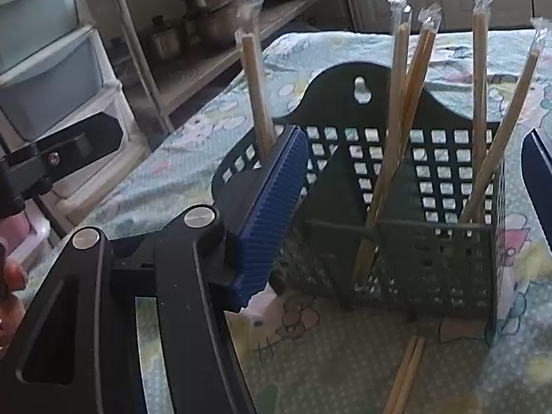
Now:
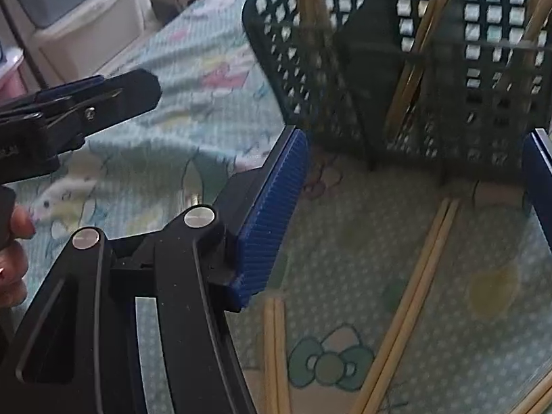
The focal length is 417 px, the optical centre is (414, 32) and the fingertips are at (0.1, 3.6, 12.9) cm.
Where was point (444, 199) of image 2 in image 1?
[412, 336]
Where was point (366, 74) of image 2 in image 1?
[328, 242]
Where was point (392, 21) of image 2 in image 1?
[351, 181]
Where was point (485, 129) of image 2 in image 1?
[442, 281]
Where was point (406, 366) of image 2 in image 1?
out of view
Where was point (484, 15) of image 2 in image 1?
[435, 175]
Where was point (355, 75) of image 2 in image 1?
[318, 244]
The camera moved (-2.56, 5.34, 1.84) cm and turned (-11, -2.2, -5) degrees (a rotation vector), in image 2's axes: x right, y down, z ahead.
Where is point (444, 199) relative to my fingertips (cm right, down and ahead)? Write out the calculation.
In image 1: (412, 336)
Lens distortion: too large to triangulate
Depth ~ 23.5 cm
Right of the camera ~ 1.8 cm
Down from the camera ~ 10.0 cm
From the fingertips = (right, down, depth) - fingertips = (1.8, 10.0, 23.5) - (0.1, 3.6, 12.9) = (1.7, 6.4, 10.6) cm
Is that point where the fingertips would close? no
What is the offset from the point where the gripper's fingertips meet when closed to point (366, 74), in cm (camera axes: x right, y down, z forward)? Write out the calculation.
In image 1: (328, 242)
Lens distortion: too large to triangulate
Depth ~ 22.3 cm
Right of the camera = (x - centre x) * depth / focal length = (366 - 414) * 22.3 / 417 = -2.6 cm
Down from the camera = (y - centre y) * depth / focal length = (74 - 32) * 22.3 / 417 = 2.2 cm
From the fingertips = (right, down, depth) - fingertips = (-2.6, 2.2, 22.3) - (0.1, 3.6, 12.9) = (-2.7, -1.4, 9.4) cm
Is that point where the fingertips would close? no
